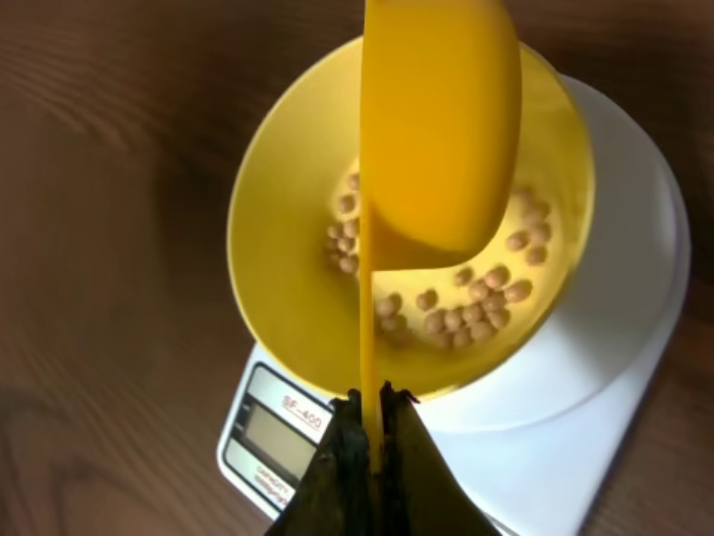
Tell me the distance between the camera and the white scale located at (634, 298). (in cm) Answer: 15.1
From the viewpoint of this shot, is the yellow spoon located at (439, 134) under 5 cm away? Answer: No
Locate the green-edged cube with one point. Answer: Not found
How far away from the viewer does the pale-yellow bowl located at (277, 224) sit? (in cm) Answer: 18.5
